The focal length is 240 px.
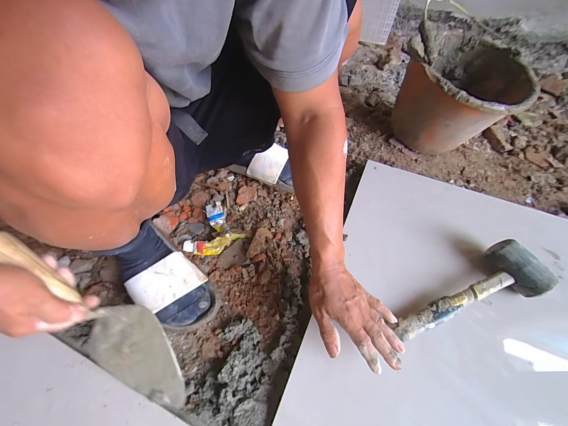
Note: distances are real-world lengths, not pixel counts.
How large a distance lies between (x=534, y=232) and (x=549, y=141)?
38.2 centimetres

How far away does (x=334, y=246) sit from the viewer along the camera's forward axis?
0.344m

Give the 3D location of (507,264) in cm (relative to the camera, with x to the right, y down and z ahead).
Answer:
(38.2, 8.9, 41.1)

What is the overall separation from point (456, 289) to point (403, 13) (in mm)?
1235

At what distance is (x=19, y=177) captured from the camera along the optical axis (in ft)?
0.407

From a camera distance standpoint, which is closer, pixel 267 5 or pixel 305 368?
pixel 267 5

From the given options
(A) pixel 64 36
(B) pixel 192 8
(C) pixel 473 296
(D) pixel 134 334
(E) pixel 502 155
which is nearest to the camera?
(A) pixel 64 36

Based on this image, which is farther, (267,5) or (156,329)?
(156,329)

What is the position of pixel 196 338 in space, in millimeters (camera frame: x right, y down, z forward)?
(-151, 217, 416)

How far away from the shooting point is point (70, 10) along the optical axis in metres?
0.114

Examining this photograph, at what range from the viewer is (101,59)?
12.4cm

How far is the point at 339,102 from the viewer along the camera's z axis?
286 mm

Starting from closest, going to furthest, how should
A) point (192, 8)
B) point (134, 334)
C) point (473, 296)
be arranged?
point (192, 8)
point (134, 334)
point (473, 296)

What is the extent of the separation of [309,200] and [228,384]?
298 mm

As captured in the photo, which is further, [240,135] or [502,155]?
[502,155]

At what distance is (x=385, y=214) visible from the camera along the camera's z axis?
53.7 cm

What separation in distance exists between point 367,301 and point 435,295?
0.452 ft

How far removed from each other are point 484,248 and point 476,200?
164 millimetres

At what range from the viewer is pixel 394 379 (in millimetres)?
356

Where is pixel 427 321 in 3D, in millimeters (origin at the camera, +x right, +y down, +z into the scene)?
(222, 169, 374)

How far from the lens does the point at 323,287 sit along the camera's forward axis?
33.8 centimetres

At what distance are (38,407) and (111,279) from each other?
189 mm

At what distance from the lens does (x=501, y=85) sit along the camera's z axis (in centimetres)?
59.1
